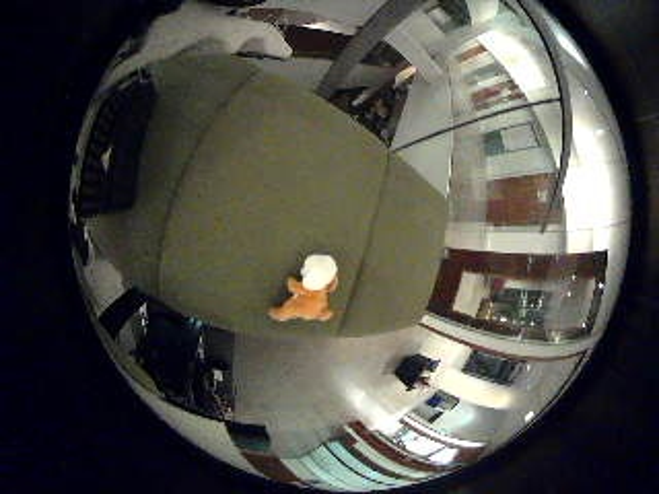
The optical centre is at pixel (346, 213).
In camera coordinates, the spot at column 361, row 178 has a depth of 505 millimetres.
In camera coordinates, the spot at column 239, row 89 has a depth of 302 millimetres.
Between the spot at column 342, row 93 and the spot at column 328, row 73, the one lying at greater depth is the spot at column 342, row 93.
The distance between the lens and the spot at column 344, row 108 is 4442 millimetres.
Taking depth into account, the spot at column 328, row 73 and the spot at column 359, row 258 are 5312 millimetres apart.
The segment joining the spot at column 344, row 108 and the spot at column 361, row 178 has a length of 5055 millimetres.
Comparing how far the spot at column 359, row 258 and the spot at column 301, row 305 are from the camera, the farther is the spot at column 359, row 258.
